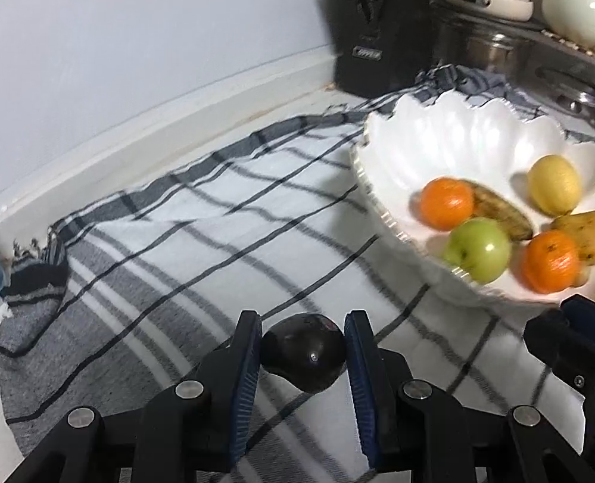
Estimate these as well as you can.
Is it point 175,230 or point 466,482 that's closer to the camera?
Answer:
Point 466,482.
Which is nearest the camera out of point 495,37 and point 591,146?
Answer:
Point 591,146.
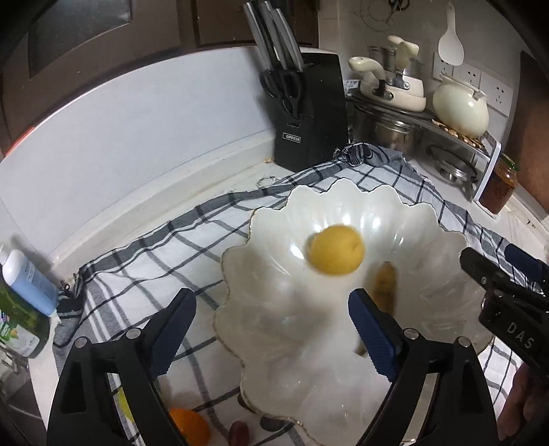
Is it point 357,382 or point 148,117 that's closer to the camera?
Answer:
Point 357,382.
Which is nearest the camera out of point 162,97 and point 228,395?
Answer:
Point 228,395.
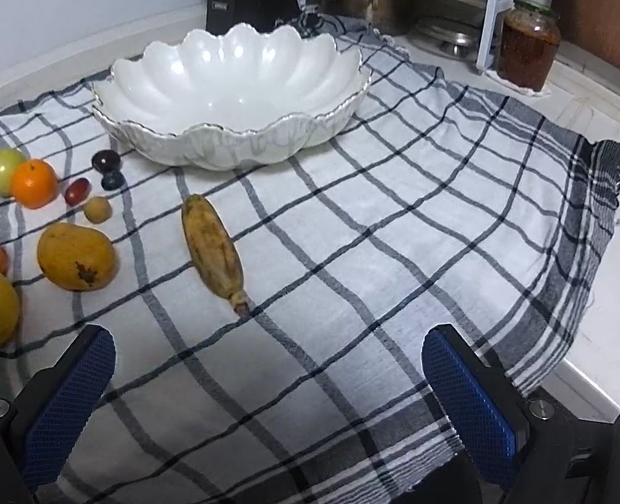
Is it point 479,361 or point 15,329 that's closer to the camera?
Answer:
Point 479,361.
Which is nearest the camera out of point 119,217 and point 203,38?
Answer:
Point 119,217.
